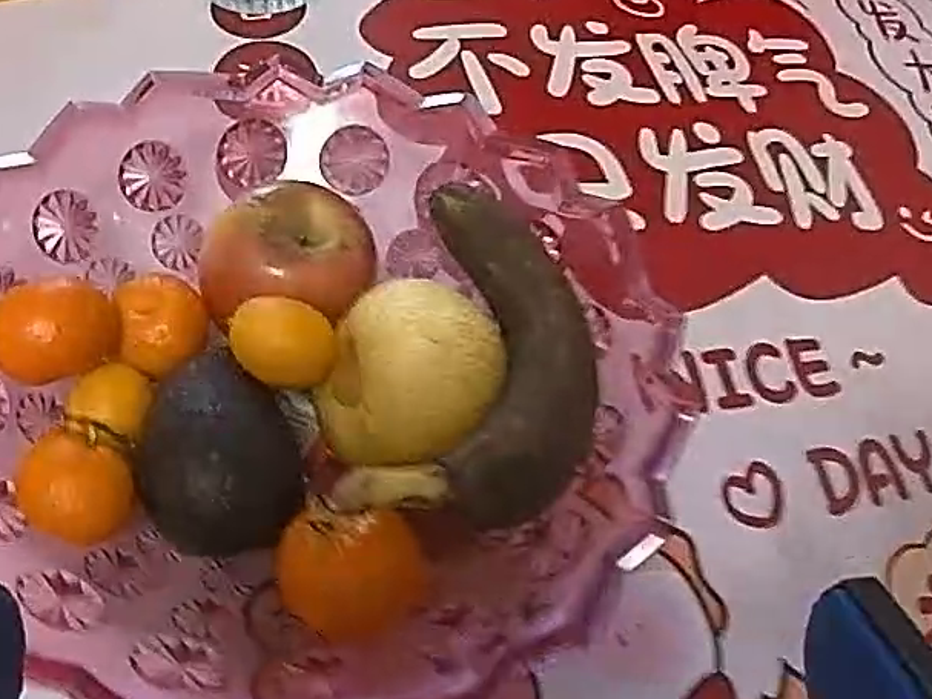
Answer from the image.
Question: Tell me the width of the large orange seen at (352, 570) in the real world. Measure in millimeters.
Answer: roughly 46 mm

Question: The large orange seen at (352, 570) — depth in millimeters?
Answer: Maybe 271 mm.

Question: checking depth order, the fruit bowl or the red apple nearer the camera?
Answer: Going with the fruit bowl.

